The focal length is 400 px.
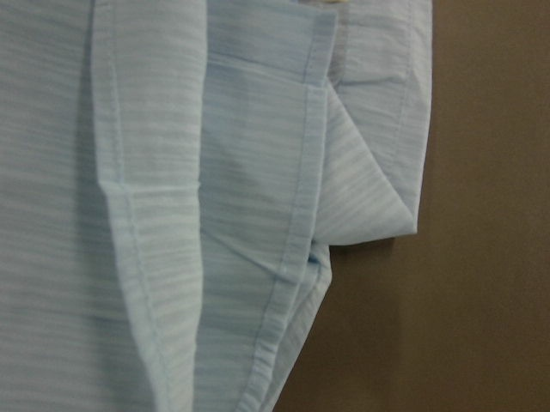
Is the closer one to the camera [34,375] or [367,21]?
[34,375]

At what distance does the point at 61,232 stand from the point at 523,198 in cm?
19.9

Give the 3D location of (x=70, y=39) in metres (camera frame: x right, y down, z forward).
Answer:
(-0.079, -0.064, 0.153)

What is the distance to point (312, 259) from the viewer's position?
161mm

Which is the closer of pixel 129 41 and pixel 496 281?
pixel 129 41

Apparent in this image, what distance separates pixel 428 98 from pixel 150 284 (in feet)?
0.465

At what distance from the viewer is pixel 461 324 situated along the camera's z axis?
0.176 metres

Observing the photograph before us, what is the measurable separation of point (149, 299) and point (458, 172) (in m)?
0.142

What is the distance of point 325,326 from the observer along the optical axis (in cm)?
16.6

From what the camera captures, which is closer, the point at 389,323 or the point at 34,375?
the point at 34,375

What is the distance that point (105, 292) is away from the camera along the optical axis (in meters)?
0.148

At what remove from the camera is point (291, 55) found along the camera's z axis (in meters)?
0.165

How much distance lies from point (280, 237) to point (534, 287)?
4.86 inches

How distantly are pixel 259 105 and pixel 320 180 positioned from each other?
4.0 cm

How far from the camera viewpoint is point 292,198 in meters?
0.157

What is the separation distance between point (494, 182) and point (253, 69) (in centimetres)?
12.1

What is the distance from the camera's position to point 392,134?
174 millimetres

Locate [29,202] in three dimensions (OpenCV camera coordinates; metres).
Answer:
(-0.090, -0.001, 0.145)

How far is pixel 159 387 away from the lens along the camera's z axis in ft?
0.480

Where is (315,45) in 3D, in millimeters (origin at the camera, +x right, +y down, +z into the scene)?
(17, -67, 166)

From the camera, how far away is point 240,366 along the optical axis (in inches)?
6.09
